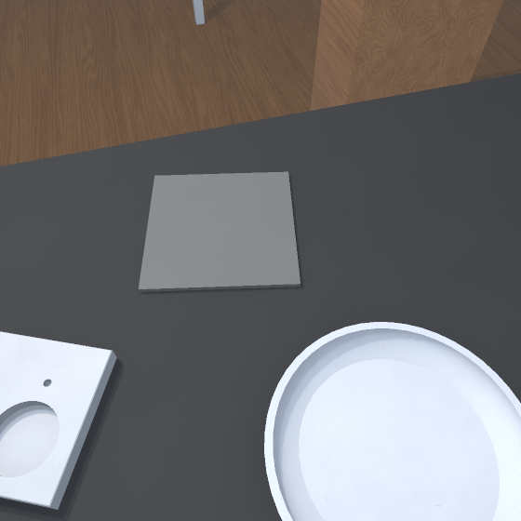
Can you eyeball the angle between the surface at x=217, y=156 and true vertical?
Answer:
90°
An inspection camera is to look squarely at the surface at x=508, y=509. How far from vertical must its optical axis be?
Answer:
26°
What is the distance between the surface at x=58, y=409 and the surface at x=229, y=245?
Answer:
0.15 meters
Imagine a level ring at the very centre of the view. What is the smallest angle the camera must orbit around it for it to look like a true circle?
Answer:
36°
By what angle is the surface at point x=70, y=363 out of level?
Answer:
0°
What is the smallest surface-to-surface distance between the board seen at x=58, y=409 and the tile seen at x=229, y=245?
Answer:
0.05 meters
